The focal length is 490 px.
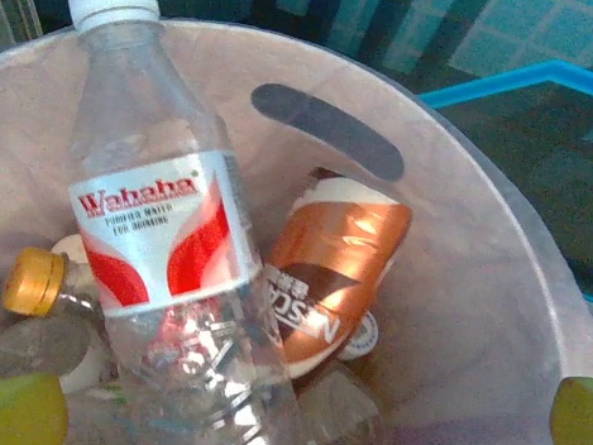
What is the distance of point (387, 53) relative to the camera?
35.2 centimetres

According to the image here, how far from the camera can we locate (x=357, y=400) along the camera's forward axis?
28.6cm

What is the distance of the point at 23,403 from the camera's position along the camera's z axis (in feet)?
0.267

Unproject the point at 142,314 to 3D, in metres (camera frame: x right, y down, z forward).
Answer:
(-0.053, 0.031, 0.168)

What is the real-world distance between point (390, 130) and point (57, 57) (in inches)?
5.94

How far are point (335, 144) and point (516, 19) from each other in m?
0.154

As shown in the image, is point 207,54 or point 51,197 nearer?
point 207,54

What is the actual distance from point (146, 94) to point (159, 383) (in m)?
0.103

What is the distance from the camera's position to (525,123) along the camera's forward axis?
38.3cm

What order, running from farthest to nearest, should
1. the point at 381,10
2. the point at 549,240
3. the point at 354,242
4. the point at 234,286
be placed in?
the point at 381,10 → the point at 354,242 → the point at 549,240 → the point at 234,286

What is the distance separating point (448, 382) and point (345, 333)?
5.8cm

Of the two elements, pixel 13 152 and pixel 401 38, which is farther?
pixel 401 38

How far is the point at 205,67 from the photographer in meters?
0.244

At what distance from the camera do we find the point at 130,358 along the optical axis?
175mm

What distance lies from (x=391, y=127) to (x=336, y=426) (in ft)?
0.542

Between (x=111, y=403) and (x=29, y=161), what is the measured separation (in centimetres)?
12.2

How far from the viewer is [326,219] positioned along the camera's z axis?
23.0 centimetres

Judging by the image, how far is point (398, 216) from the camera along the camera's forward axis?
231 millimetres

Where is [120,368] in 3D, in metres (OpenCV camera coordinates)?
(-0.065, 0.054, 0.183)

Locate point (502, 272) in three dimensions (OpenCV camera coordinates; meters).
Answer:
(0.088, 0.021, 0.208)

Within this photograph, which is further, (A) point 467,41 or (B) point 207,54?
(A) point 467,41

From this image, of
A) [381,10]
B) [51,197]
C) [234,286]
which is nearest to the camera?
[234,286]

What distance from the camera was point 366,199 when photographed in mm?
229
